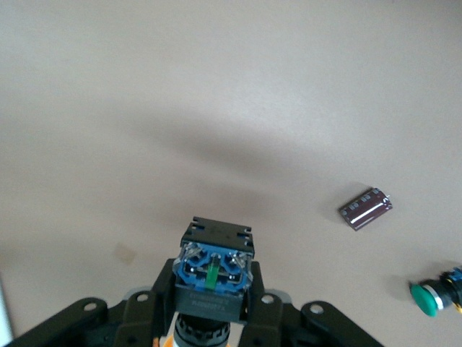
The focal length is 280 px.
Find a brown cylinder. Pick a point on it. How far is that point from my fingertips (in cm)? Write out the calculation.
Where the fingertips would meet: at (214, 276), depth ≈ 16.4 cm
Brown cylinder: at (367, 208), depth ≈ 32.2 cm
Ahead = object depth − fingertip depth = 32.2 − 16.4 = 15.8 cm
Right of the fingertips ≈ 16.6 cm
Down from the fingertips ≈ -2.0 cm
Straight-line distance = √(ahead² + right² + down²) = √(15.8² + 16.6² + (-2.0)²) = 23.0 cm
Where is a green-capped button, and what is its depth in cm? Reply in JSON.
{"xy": [432, 298], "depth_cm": 33.6}
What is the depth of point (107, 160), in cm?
35.7
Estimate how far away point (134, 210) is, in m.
0.367
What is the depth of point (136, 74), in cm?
33.4
